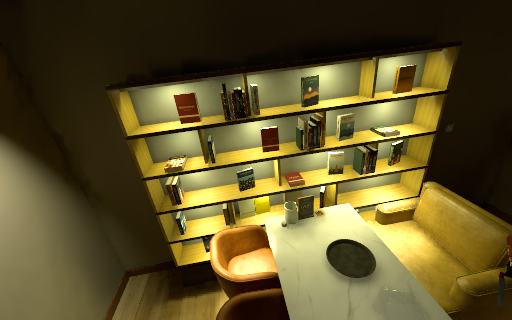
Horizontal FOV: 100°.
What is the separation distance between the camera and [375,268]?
1.378 metres

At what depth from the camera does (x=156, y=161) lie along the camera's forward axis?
187.1 cm

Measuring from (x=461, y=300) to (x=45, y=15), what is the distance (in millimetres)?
3205

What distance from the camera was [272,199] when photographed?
2219 mm

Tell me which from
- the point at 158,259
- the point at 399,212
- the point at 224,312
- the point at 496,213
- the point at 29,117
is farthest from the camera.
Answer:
the point at 496,213

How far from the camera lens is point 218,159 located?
1.805 meters

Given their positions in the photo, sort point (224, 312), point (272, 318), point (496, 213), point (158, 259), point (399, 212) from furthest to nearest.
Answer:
point (496, 213) > point (158, 259) > point (399, 212) > point (272, 318) > point (224, 312)

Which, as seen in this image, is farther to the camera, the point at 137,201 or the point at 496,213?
the point at 496,213

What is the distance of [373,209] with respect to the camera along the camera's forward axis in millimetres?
2484

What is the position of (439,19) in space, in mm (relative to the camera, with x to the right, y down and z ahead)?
(1482, -1135, 1731)

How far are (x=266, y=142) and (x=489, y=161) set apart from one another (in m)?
2.674

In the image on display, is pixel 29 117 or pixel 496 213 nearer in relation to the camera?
pixel 29 117

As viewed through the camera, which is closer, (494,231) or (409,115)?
(494,231)

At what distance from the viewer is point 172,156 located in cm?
187.3

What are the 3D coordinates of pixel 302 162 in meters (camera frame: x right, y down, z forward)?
(0.452, 0.024, 2.085)

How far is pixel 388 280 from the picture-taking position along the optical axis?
4.266 ft

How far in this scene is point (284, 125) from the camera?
1.900 metres

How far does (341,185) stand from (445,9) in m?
1.684

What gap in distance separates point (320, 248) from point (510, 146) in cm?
260.9

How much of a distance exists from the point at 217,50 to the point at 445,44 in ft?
5.446

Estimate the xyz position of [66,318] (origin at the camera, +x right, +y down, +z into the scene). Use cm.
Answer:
(-137.6, 115.1, 155.6)

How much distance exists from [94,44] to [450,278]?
9.812ft

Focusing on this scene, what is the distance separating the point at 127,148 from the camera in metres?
1.808
